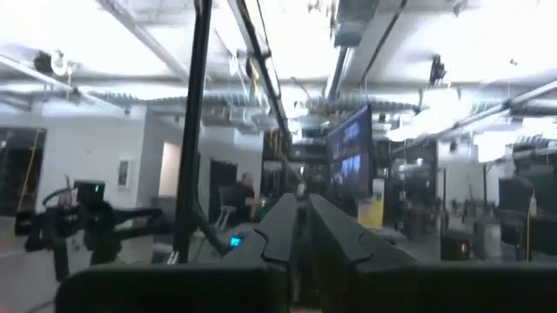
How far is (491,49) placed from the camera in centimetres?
362.8

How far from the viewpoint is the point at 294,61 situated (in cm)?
408.5

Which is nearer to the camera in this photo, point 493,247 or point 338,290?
point 338,290

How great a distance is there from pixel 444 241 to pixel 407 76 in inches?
106.93

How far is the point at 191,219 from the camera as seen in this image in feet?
2.572

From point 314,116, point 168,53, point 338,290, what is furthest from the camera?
point 314,116

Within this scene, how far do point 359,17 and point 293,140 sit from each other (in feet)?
8.282

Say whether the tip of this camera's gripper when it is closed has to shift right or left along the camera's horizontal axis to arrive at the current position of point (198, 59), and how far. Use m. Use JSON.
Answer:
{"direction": "left", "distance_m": 0.247}

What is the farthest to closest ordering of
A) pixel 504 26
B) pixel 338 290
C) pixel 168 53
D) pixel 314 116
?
pixel 314 116, pixel 168 53, pixel 504 26, pixel 338 290

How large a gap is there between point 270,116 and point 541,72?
13.714 feet

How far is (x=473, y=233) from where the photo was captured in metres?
4.399

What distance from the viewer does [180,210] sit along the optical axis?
2.557 ft

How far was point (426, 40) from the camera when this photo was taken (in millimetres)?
3580

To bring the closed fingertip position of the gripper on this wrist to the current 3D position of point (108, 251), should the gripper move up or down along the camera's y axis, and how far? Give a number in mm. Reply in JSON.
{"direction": "down", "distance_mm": 253}

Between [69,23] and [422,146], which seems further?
[422,146]

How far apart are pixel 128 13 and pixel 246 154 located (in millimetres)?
2811

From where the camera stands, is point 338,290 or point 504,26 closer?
point 338,290

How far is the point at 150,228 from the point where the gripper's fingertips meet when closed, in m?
0.935

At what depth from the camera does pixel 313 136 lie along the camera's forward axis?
505.2 centimetres

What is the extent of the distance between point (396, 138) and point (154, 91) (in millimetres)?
4509

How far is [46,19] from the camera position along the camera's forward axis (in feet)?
11.775

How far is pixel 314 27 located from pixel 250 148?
99.21 inches

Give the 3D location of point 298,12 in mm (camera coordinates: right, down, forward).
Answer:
(261, -1667, 3194)

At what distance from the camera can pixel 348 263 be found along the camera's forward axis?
0.064m

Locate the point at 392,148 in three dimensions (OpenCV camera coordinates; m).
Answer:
(2.204, -0.185, 5.318)

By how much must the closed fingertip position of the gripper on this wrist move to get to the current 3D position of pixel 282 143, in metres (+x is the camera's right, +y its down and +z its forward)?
(0.102, -0.276, 5.027)

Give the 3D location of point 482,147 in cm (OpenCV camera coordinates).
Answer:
(352.3, -18.1, 473.6)
